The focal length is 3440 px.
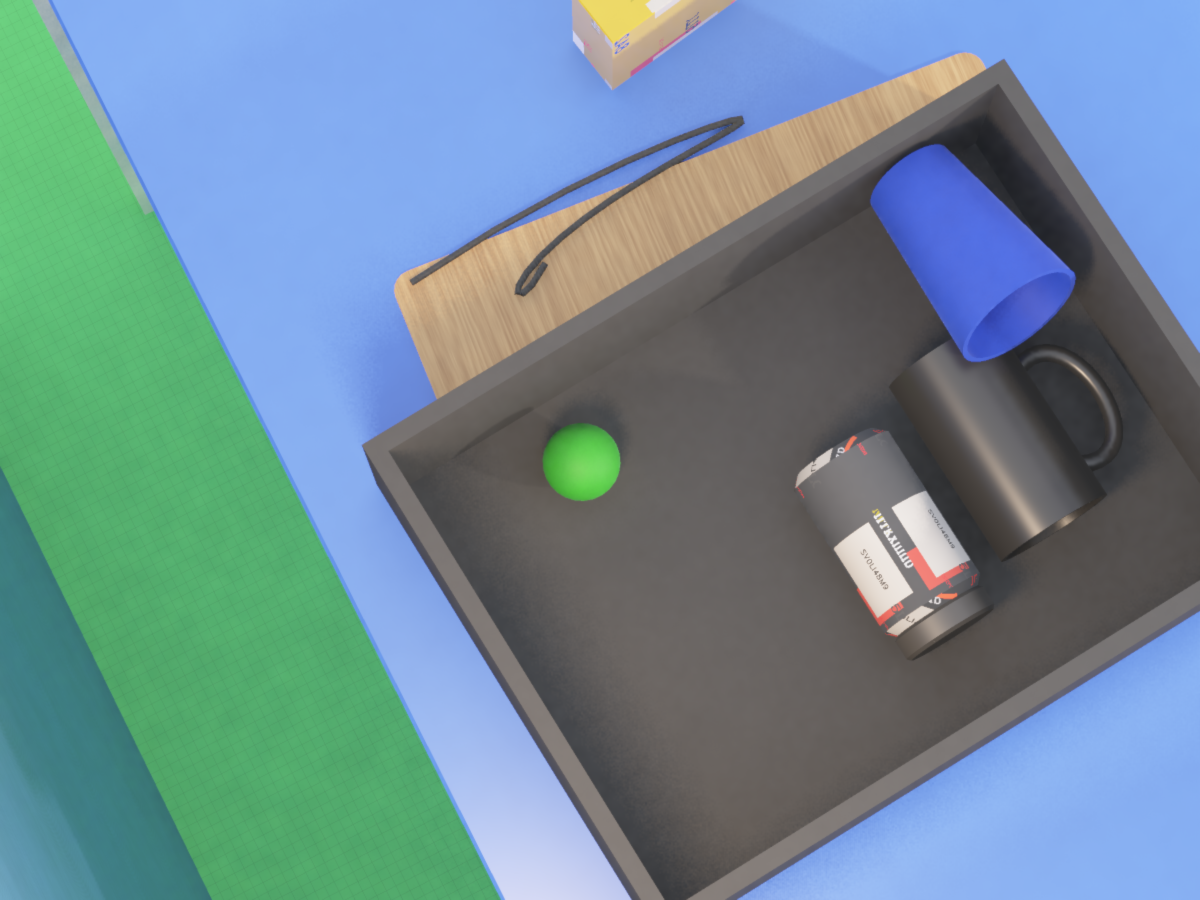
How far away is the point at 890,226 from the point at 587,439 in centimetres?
20.1

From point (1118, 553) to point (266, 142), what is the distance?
1.747 ft

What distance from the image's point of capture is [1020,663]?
189.3 centimetres

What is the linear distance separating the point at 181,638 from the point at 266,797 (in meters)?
0.14

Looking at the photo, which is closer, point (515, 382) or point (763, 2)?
point (515, 382)

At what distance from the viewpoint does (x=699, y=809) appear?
6.165 feet

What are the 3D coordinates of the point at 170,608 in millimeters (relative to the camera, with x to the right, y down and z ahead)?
(-345, 127, 2761)

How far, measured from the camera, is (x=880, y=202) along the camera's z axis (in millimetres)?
1853

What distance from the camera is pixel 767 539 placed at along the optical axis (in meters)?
1.91

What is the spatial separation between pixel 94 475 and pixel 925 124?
113.3cm

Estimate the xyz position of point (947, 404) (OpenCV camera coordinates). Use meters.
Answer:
(0.188, -0.025, 1.856)

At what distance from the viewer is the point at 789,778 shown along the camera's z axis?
188.2cm

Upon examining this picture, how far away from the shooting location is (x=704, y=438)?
6.289 feet

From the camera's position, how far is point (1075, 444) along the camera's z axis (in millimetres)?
1916

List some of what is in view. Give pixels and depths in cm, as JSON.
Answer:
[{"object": "cup", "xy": [970, 253], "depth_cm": 181.2}]

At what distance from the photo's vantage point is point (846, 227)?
1.94m
